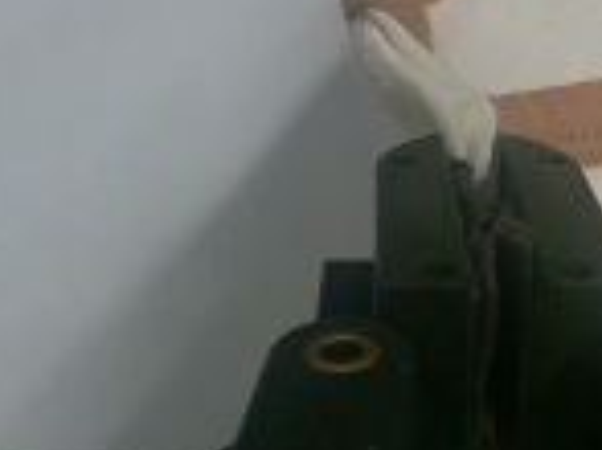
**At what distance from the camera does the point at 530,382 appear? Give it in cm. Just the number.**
7.8

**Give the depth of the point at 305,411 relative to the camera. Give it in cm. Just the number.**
6.8

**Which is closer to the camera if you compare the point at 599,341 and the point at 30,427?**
point at 599,341

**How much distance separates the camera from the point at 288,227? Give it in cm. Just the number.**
23.6

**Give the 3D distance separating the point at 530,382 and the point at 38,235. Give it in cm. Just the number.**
18.6

